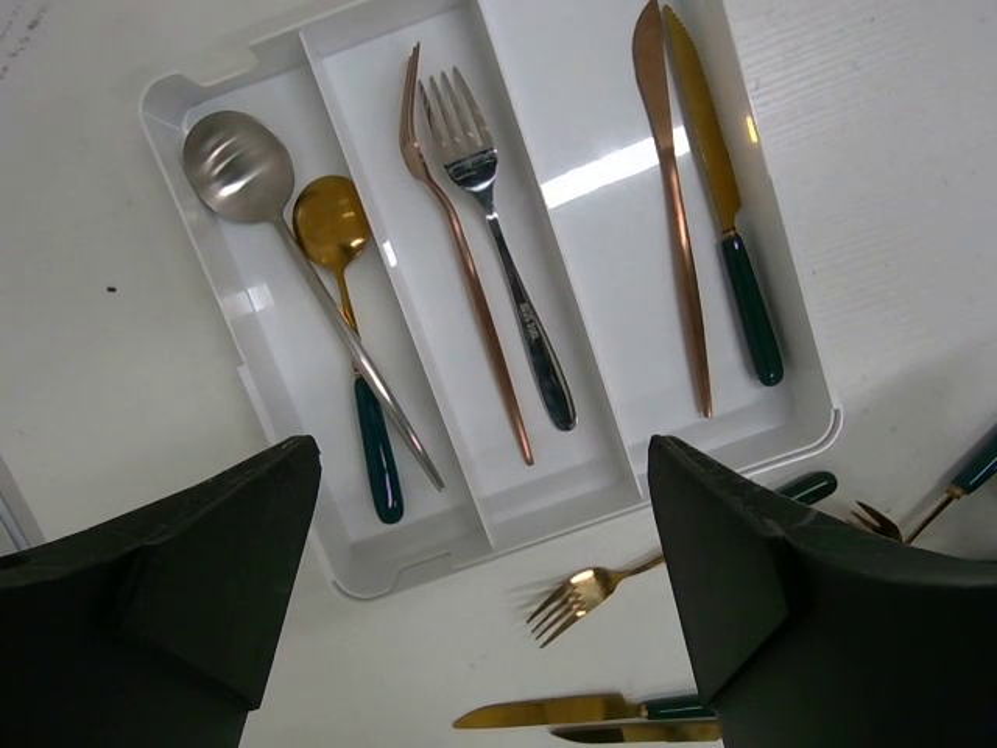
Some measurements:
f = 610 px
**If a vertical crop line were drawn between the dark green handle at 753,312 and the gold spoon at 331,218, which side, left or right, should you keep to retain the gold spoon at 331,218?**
left

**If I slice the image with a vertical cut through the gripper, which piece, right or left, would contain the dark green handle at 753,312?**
right

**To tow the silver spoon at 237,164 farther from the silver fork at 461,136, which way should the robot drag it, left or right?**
left

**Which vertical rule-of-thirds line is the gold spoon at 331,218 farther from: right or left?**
right

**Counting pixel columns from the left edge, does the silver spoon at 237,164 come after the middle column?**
no

